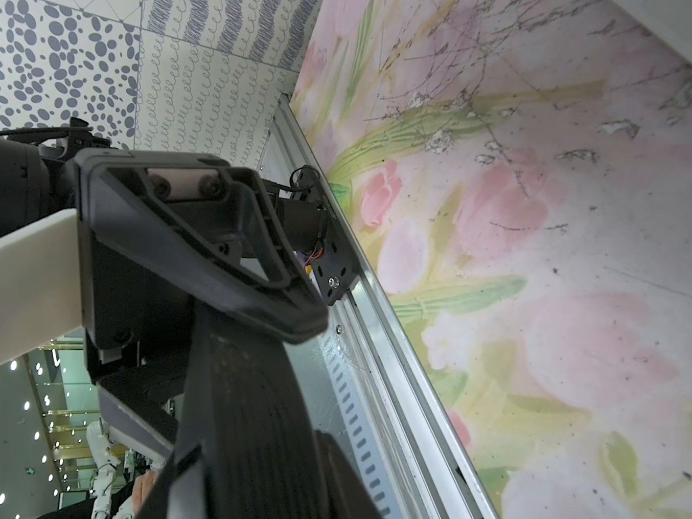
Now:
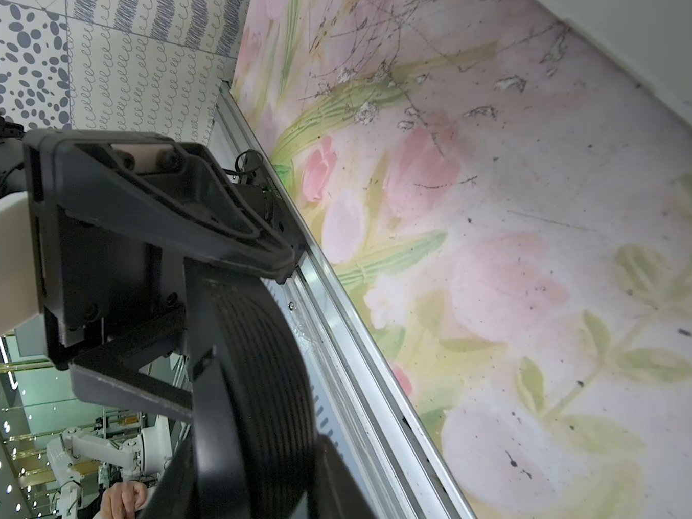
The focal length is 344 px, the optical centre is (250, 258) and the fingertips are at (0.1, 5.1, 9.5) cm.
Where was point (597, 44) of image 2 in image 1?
out of view
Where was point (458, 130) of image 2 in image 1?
[548, 172]
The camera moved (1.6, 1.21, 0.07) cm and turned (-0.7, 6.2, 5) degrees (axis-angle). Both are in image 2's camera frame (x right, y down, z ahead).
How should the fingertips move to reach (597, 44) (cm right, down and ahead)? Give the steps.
Match in image 1: out of view, so can't triangulate
Depth ≈ 15.4 cm
Right of the camera ≈ 15.6 cm
Down from the camera ≈ -9.0 cm
From the fingertips = (right, down, depth) − fingertips = (15.6, -9.0, 15.4) − (0.1, 5.1, 9.5) = (15.5, -14.1, 5.9) cm
Would closing now pinch that exact spot? no
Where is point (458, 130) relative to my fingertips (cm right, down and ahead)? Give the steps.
Match in image 1: (548, 172)
Lens distortion: small
Corrected for the turn = (548, 172) rotated by (0.7, -6.2, -5) degrees = (481, 152)
Parallax in x = 481 − 458 = 23 px
Pixels from centre = 481 − 250 = 231 px
Depth = (focal length × move right − pixels from centre × move ahead) ÷ parallax = (344 × 1.6 − 231 × 0.07) ÷ 23 = (550.4 − 16.17) ÷ 23 = 534.23 ÷ 23 = 23.2 cm
Right of the camera ≈ 14.0 cm
Down from the camera ≈ -8.0 cm
From the fingertips = (right, down, depth) − fingertips = (14.0, -8.0, 23.2) − (0.1, 5.1, 9.5) = (13.9, -13.1, 13.7) cm
Would closing now pinch that exact spot? no
